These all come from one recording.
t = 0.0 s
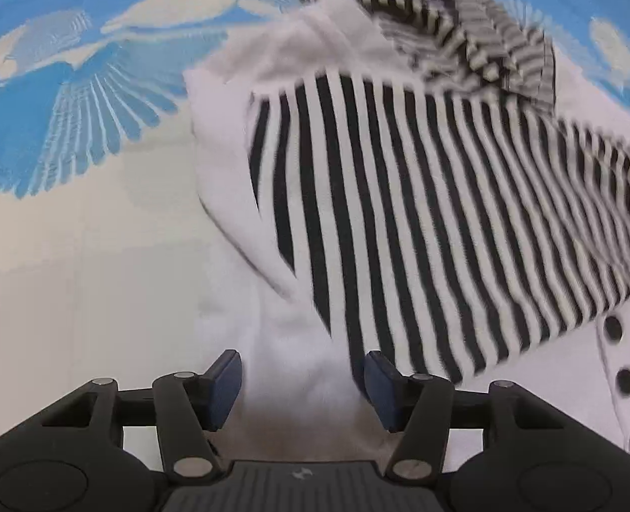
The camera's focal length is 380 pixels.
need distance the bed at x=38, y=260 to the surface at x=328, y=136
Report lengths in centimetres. 20.6
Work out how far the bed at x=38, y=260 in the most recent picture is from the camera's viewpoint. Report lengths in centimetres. 19.4
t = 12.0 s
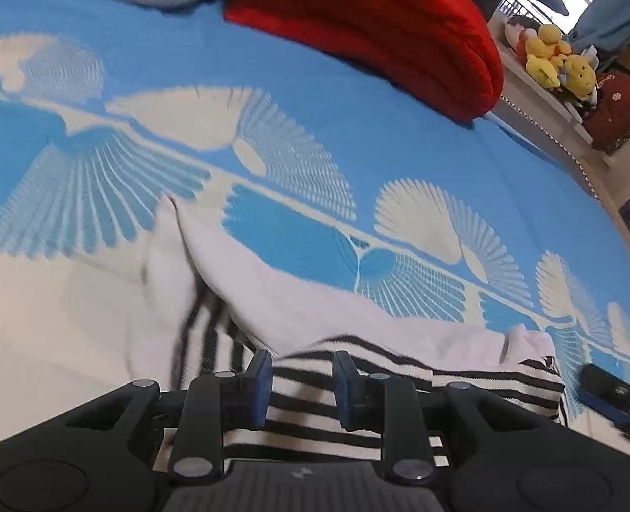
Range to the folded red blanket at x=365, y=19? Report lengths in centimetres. 55.9
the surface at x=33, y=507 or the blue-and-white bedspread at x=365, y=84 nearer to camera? surface at x=33, y=507
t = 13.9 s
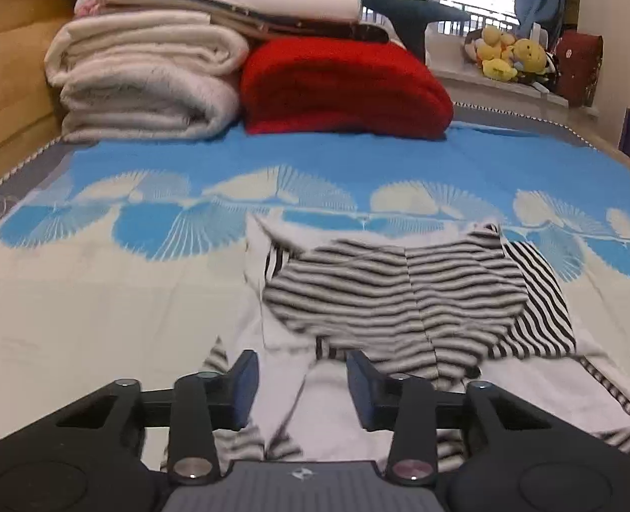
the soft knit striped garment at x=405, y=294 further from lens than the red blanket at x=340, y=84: Nope.
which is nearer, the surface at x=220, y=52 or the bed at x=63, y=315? bed at x=63, y=315
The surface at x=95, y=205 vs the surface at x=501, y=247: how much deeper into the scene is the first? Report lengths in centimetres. 16.1
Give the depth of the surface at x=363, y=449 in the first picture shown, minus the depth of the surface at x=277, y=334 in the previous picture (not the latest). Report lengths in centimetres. -6.6
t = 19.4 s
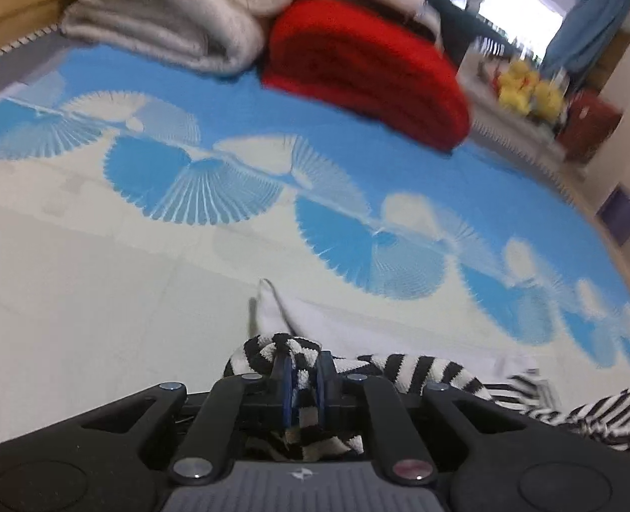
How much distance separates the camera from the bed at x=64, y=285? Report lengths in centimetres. 32.1
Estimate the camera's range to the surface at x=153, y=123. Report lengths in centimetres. 56.2
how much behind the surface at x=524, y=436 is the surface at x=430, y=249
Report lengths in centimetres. 56.1
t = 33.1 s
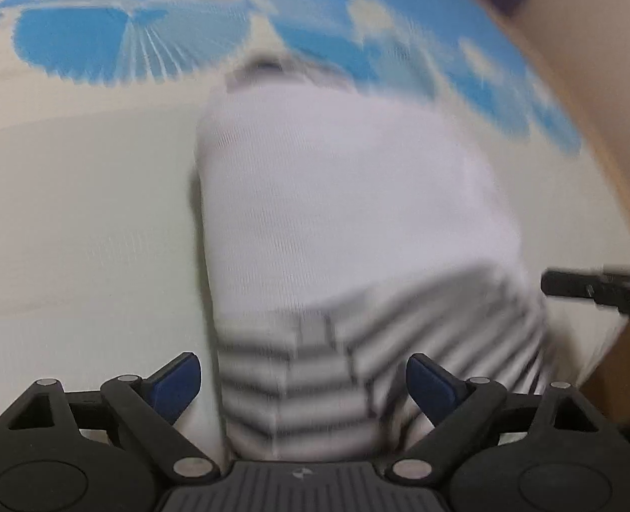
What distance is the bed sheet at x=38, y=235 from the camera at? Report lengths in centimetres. 16.2
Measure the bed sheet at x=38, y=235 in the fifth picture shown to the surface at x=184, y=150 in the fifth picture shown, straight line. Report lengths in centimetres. 11.1
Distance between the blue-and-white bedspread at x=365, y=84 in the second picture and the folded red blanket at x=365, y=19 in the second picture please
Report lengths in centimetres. 12.4
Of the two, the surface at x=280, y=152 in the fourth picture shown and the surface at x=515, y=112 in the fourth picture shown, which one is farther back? surface at x=515, y=112 in the fourth picture shown
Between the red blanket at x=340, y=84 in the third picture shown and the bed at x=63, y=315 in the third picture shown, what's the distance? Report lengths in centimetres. 79.9
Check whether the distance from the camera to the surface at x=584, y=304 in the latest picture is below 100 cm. Yep.
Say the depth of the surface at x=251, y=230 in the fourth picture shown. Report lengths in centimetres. 48.3
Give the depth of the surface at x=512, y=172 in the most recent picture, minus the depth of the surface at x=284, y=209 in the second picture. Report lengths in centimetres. 11.6
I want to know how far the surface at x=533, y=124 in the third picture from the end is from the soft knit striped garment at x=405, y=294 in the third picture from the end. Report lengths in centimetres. 131.6
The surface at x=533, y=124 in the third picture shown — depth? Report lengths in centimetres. 128.5
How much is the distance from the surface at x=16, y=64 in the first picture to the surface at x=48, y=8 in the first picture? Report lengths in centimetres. 14.0
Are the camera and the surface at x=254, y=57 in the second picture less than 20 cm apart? Nope.
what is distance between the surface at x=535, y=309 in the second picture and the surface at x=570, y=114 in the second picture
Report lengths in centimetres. 116.3
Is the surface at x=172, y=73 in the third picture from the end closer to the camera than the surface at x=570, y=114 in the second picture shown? Yep.
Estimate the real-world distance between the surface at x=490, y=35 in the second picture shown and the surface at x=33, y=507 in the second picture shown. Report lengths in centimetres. 83.9
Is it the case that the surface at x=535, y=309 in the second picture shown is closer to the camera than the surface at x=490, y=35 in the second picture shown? Yep.
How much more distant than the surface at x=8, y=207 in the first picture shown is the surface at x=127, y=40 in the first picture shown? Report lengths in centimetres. 6.6
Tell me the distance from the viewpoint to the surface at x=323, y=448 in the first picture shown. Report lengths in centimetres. 15.8
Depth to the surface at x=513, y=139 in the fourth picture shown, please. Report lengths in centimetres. 142.6
